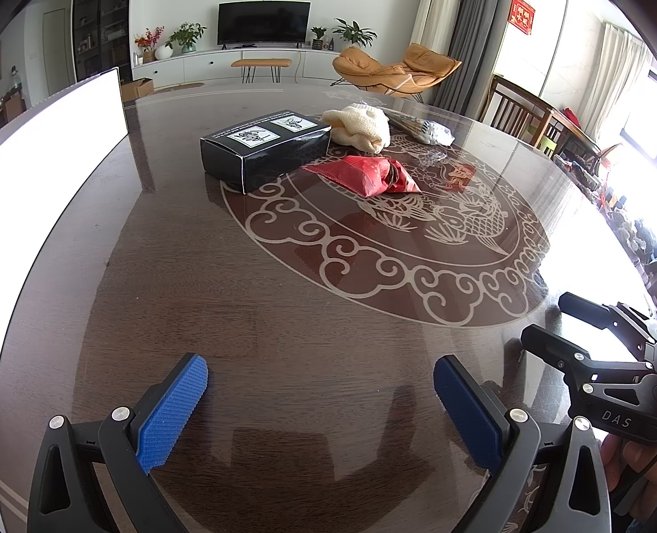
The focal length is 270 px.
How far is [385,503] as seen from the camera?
82 millimetres

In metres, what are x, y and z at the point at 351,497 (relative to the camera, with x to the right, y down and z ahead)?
(0.011, 0.098, 0.083)

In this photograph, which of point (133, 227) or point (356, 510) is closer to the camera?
point (356, 510)

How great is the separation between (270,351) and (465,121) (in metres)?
0.639

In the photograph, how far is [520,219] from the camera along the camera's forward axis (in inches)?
9.97

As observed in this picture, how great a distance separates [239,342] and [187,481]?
0.074m

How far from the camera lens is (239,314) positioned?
0.132 metres

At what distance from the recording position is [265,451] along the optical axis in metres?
0.092

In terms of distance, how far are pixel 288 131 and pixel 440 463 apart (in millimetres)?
248

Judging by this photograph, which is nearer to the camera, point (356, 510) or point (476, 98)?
point (356, 510)

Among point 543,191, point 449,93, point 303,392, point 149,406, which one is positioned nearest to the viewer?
point 149,406

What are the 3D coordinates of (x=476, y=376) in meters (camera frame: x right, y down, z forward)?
(0.085, 0.061, 0.128)

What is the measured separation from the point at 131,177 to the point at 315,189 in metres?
0.177

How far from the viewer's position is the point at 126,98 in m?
1.632

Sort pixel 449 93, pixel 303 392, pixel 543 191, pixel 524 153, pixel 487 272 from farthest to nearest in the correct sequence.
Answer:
pixel 449 93 > pixel 524 153 > pixel 543 191 > pixel 487 272 > pixel 303 392

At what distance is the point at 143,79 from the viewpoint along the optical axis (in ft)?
5.516

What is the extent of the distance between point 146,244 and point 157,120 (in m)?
0.272

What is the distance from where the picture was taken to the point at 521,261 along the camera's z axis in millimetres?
202

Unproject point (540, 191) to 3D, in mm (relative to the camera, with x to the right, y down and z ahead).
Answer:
(358, -131, 341)

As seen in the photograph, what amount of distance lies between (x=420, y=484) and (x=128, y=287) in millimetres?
189

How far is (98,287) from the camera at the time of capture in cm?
12.3

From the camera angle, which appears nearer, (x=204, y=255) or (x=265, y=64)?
(x=204, y=255)

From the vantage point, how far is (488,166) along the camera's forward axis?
1.099 ft
